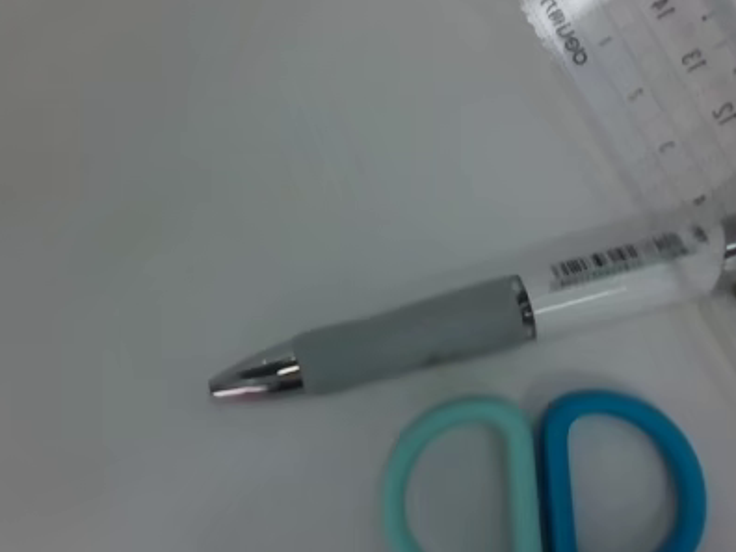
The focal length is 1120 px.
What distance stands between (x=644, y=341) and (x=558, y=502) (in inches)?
1.22

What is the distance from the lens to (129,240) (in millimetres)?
199

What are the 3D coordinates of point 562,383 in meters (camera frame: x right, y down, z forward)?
(0.033, 0.018, 0.193)

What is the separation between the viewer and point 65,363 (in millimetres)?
196

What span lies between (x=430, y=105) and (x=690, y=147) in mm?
45

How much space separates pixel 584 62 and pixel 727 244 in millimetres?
40

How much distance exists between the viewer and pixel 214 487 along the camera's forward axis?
0.192 m

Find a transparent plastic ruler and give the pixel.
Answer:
(701,140)

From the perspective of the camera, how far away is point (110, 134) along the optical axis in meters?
0.202

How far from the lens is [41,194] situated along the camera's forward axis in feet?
0.658

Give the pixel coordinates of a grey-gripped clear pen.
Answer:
(486, 324)

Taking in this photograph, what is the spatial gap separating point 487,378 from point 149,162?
71 mm

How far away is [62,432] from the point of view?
194 mm

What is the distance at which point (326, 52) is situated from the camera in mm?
203

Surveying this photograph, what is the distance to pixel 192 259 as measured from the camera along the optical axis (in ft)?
0.649

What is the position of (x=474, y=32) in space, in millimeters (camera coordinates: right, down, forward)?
(19, -43, 203)
